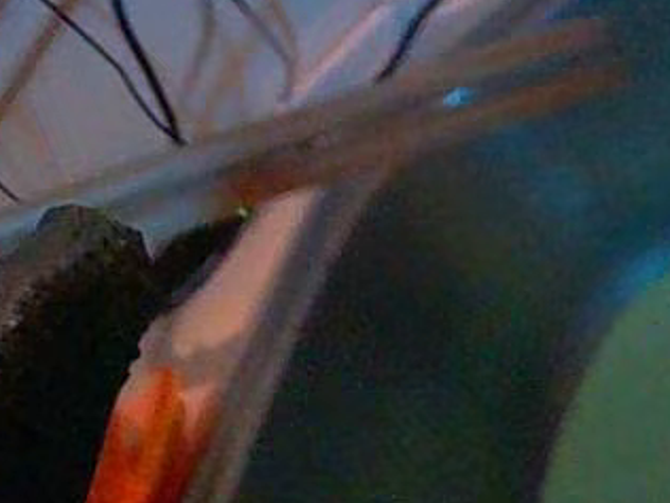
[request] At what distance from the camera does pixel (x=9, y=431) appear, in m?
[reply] Approximately 0.070m.
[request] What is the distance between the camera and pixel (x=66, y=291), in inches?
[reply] Approximately 3.2in.
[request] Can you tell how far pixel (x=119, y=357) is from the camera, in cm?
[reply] Approximately 9.2cm.
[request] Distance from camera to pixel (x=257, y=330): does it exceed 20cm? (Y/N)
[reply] Y.
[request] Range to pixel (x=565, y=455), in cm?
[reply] Approximately 40.2cm.
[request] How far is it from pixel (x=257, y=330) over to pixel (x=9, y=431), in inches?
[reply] Approximately 13.9in.
